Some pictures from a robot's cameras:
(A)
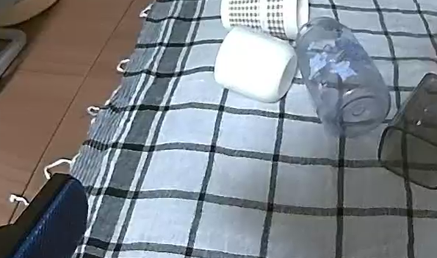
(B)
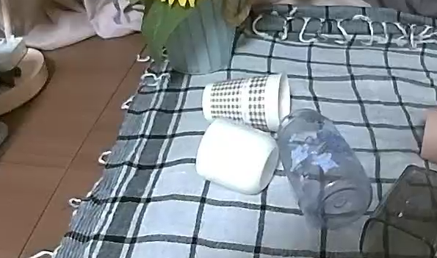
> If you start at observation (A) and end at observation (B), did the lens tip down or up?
up
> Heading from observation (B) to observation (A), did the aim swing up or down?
down
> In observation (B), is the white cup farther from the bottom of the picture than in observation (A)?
no
